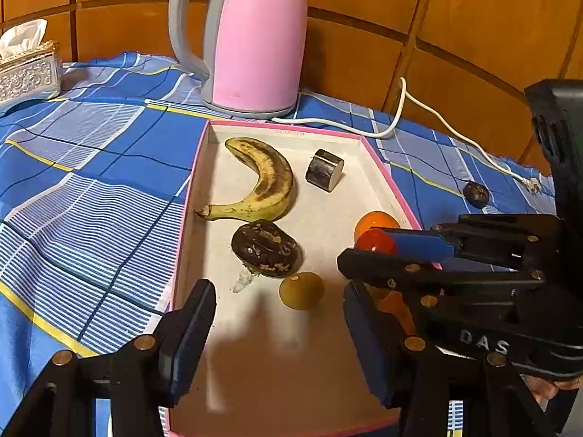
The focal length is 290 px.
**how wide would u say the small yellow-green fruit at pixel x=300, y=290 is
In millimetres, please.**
30 mm

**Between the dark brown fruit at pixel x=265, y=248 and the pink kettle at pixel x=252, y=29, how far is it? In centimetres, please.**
27.2 cm

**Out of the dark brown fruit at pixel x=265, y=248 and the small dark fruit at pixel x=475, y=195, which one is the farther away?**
the small dark fruit

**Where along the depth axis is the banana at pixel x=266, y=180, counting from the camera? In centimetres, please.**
25.3 cm

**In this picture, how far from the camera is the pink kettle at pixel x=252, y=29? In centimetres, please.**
30.5 cm

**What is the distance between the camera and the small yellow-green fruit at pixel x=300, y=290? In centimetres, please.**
17.8 cm

